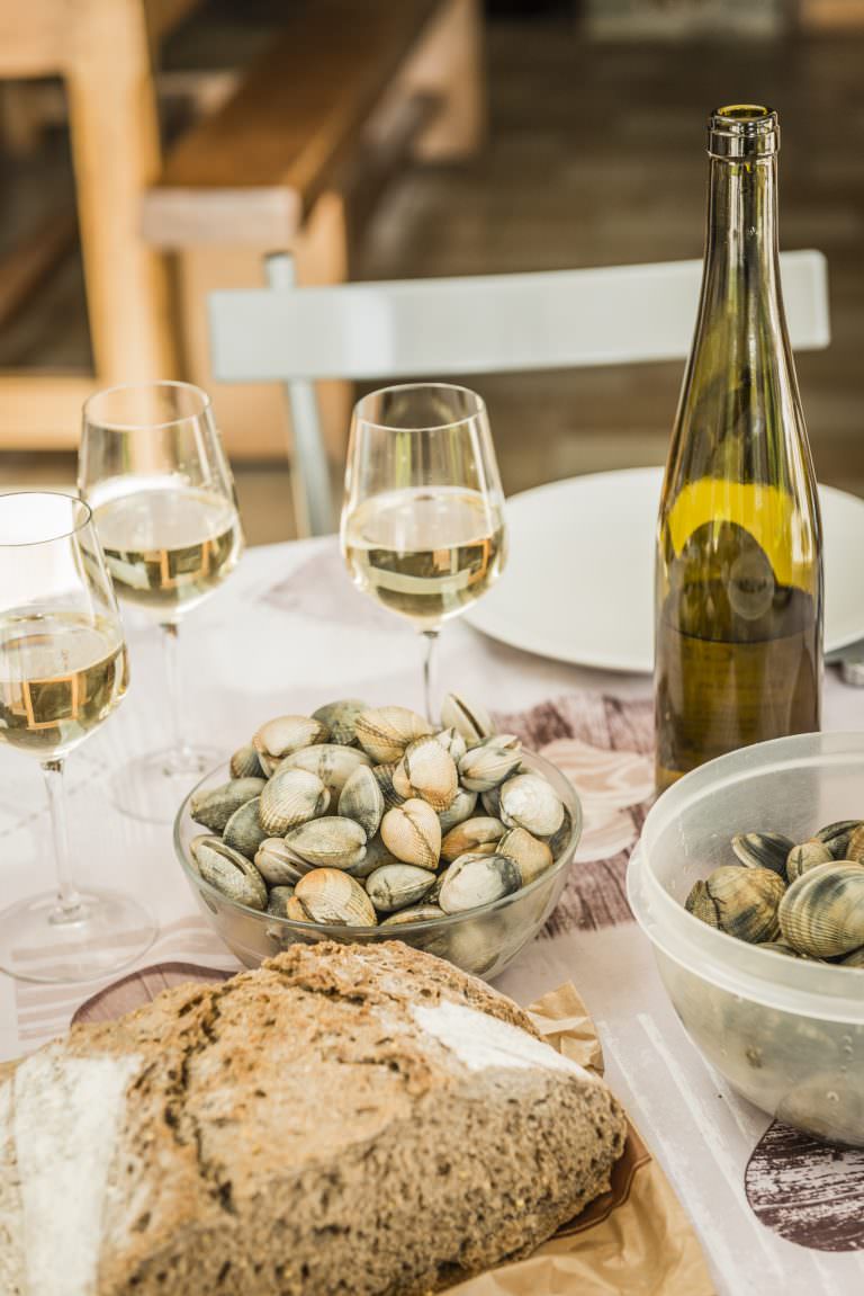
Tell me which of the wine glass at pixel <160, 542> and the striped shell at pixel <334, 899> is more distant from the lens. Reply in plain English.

The wine glass is further away.

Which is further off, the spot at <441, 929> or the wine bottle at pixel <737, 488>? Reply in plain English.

The wine bottle at pixel <737, 488>, it's more distant.

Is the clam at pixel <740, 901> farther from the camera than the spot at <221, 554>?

no

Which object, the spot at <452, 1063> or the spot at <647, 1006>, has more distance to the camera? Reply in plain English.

That would be the spot at <647, 1006>.

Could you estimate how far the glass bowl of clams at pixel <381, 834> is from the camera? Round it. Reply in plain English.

It's about 39 inches away.

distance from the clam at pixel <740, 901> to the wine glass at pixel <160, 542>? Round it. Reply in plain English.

Approximately 16 inches.

